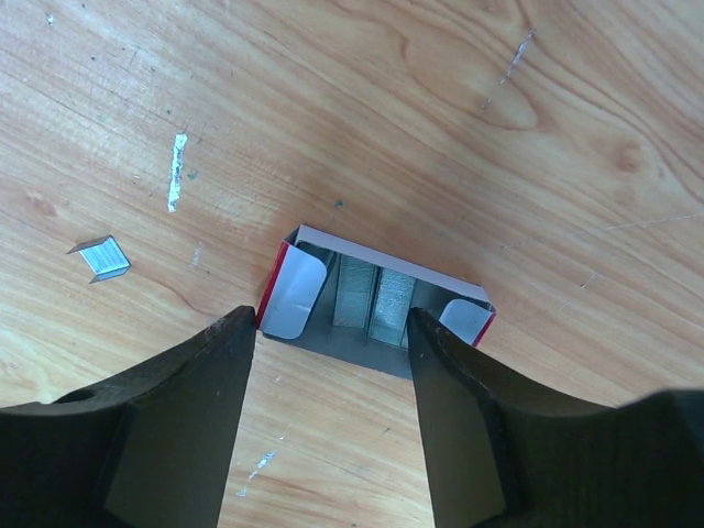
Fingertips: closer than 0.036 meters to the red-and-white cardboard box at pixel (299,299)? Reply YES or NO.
YES.

